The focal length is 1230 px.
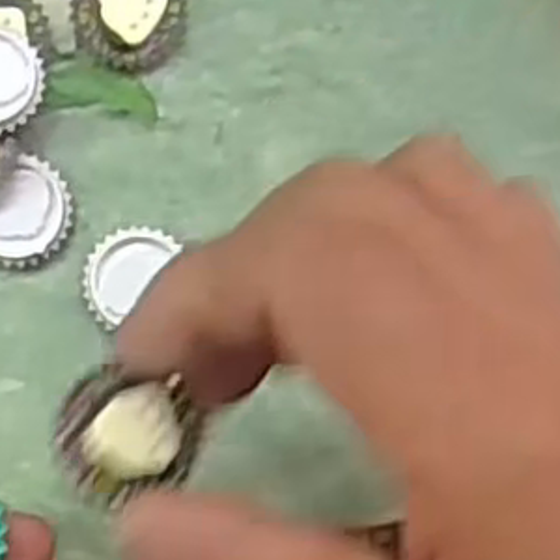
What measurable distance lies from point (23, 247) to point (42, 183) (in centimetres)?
1.7

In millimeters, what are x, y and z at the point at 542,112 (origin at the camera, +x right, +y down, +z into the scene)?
(68, -43, 323)

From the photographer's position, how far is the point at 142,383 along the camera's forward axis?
0.235 meters

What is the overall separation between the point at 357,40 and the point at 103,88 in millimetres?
66

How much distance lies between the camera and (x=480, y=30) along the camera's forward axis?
0.324 meters

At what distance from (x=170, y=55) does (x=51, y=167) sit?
0.042m

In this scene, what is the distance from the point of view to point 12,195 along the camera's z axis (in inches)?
12.15

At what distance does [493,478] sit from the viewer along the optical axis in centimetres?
18.7

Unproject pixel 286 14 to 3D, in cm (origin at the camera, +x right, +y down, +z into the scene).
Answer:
(0.2, -6.8, 32.2)

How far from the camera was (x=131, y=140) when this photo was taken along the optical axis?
1.043ft

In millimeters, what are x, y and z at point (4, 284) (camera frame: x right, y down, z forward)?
(-70, 1, 311)

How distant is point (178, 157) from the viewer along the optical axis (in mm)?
319

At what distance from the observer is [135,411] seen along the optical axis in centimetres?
23.2

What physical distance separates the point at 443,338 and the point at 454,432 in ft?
0.048

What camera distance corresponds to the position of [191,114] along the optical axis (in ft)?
1.048

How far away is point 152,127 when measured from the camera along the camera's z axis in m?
0.318
